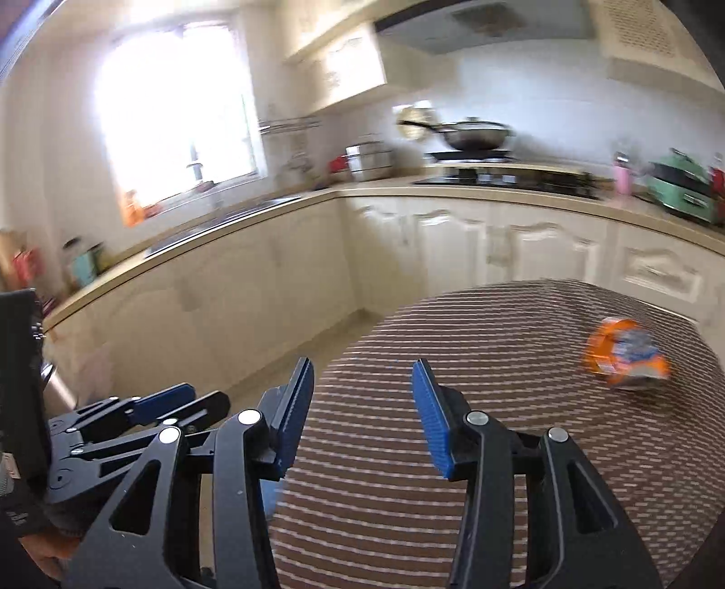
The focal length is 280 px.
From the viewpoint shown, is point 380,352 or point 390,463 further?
point 380,352

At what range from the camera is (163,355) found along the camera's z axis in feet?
3.116

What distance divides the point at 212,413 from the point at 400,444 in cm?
15.3

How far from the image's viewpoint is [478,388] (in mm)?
252

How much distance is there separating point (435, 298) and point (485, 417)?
0.360m

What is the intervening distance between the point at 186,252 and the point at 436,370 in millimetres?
1039

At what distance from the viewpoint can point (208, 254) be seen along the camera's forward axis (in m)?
1.004

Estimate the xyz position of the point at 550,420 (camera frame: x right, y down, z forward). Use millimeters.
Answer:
(170, 111, 192)

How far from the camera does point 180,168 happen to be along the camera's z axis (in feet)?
4.350

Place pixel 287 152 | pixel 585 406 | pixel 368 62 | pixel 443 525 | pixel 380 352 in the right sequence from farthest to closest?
1. pixel 287 152
2. pixel 368 62
3. pixel 380 352
4. pixel 585 406
5. pixel 443 525

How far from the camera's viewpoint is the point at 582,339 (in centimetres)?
26.4

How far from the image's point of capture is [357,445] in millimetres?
222

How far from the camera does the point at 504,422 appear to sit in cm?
20.8

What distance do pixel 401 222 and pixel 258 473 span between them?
1168mm

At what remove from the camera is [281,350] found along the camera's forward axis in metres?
1.368

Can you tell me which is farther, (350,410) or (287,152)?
(287,152)

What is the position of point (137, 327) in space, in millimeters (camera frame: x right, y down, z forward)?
(-893, 124, 854)

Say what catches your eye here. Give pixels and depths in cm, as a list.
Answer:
- brown striped cloth-covered worktop (453, 354): 30.6 cm
